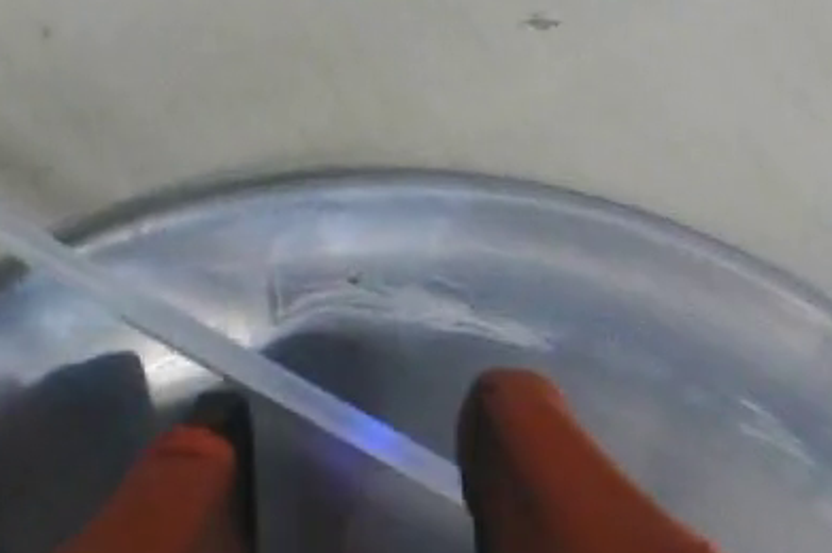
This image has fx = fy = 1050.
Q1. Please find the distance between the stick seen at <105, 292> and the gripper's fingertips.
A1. Around 5.7 centimetres, I'd say.

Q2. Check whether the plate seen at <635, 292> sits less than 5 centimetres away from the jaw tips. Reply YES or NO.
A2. NO

